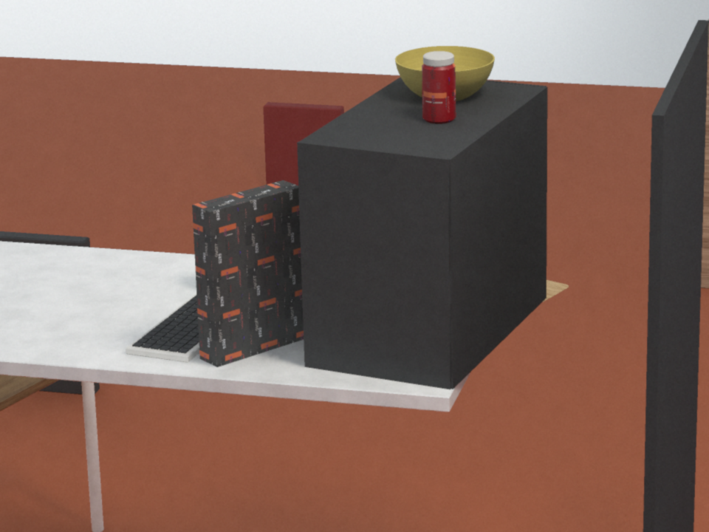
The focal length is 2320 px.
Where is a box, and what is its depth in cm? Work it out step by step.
Position in the image: (248, 273)
Edges: (244, 190), (253, 355)
Size in the image = √((253 − 244)² + (355 − 190)²) = 165 px
True size ≈ 31.1 cm
Depth = focal length × true size / size in the image = 2320 × 31.1 / 165 = 437.3 cm
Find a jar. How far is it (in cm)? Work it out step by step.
Position in the image: (439, 87)
Edges: (438, 51), (438, 123)
Size in the image = 123 − 51 = 72 px
True size ≈ 13.0 cm
Depth = focal length × true size / size in the image = 2320 × 13.0 / 72 = 418.9 cm
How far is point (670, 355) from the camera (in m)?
4.18
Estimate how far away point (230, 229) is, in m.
4.22
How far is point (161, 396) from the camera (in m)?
6.24
